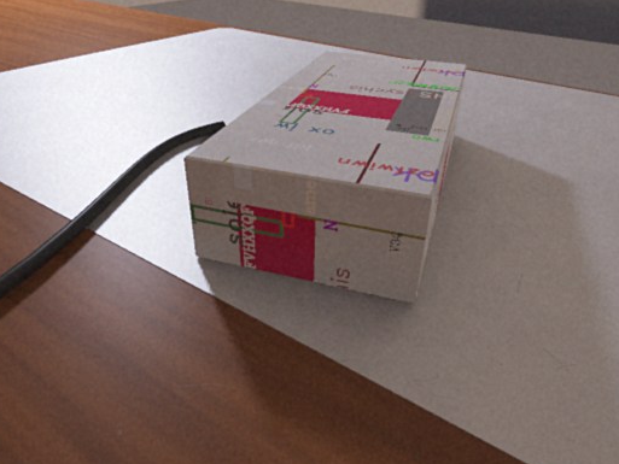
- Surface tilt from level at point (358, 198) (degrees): 90
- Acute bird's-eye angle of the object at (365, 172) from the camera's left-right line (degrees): 72
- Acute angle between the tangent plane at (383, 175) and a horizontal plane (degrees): 0
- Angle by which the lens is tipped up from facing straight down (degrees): 58
